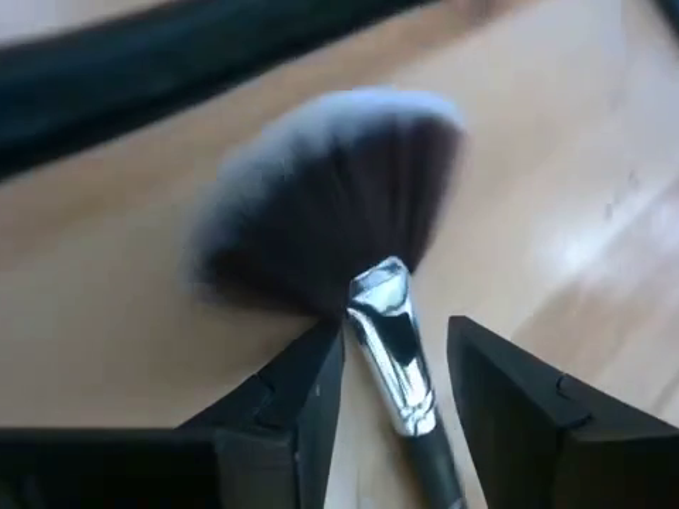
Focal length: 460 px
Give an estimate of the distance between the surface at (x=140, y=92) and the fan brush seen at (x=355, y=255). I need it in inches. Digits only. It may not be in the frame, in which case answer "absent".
2.3
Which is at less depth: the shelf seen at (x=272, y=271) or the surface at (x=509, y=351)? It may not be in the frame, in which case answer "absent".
absent
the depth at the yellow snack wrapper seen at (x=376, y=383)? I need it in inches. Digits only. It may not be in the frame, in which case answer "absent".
absent
